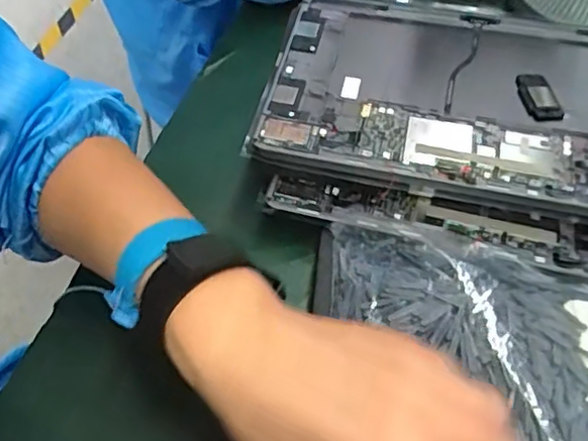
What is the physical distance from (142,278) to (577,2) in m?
0.472

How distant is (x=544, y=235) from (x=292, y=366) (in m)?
0.203

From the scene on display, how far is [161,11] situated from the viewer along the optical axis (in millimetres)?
663

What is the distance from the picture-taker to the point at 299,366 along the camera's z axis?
247 millimetres

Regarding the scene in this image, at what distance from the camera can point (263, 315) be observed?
10.27 inches

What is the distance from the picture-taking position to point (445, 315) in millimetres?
343

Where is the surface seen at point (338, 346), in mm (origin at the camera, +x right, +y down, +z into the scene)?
(18, 52, 257)

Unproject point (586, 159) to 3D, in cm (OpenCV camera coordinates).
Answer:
(16.9, -3.6, 37.6)

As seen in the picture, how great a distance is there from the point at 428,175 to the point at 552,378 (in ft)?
0.409

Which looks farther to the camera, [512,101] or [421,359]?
[512,101]

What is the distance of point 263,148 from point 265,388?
0.168 meters

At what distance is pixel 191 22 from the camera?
0.647 metres

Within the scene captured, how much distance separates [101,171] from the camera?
12.27 inches

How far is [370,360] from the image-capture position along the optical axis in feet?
0.831

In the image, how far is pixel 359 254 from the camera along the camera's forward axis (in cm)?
36.1

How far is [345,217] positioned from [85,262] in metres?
0.155

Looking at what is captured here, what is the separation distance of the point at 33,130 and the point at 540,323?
0.292 m

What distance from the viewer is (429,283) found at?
0.351 metres

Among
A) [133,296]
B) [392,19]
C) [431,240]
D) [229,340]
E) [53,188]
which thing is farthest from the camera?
[392,19]

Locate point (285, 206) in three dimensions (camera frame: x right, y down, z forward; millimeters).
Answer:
(-6, -9, 381)

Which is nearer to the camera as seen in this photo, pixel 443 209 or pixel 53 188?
pixel 53 188

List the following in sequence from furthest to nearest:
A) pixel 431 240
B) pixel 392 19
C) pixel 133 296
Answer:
pixel 392 19 > pixel 431 240 > pixel 133 296

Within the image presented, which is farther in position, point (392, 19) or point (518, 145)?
point (392, 19)
